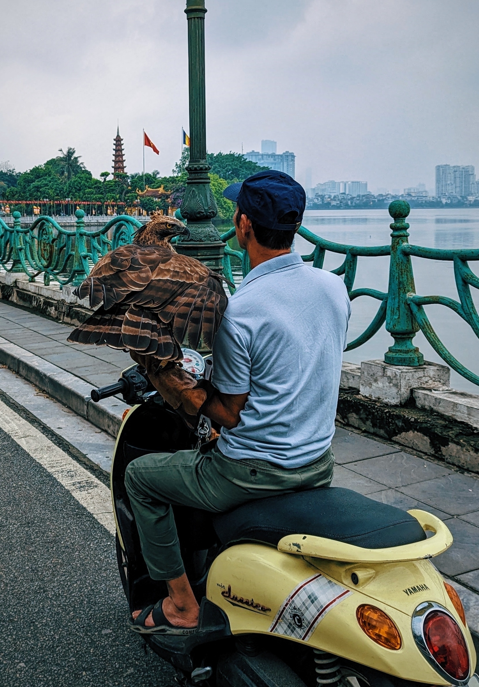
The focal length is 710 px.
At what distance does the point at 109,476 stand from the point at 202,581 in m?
2.03

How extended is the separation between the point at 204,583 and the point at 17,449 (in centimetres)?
291

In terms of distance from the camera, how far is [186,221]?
22.1 feet

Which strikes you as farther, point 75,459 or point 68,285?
point 68,285

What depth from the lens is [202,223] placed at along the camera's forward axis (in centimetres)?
624

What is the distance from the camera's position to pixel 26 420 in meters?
5.78

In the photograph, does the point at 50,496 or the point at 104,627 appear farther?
the point at 50,496

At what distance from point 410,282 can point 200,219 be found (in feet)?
7.20

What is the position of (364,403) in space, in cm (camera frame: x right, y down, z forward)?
(84, 41, 478)

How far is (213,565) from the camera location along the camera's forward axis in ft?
6.63

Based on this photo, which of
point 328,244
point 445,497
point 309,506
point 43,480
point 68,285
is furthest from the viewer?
point 68,285

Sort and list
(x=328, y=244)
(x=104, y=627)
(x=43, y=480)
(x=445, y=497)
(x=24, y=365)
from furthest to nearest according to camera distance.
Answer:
(x=24, y=365), (x=328, y=244), (x=43, y=480), (x=445, y=497), (x=104, y=627)

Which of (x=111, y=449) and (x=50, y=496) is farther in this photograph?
(x=111, y=449)

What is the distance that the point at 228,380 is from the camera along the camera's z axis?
1953 millimetres

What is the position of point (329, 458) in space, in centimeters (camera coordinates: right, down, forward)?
(27, 34, 209)

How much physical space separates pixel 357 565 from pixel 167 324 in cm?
76

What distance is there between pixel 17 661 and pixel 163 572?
0.84m

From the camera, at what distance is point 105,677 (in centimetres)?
258

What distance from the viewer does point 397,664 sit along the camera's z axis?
1582mm

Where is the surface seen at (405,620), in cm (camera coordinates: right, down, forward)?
(38, 63, 162)

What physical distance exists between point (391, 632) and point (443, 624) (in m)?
0.14

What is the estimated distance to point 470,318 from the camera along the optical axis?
14.2ft

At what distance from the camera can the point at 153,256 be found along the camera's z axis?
1.93 m
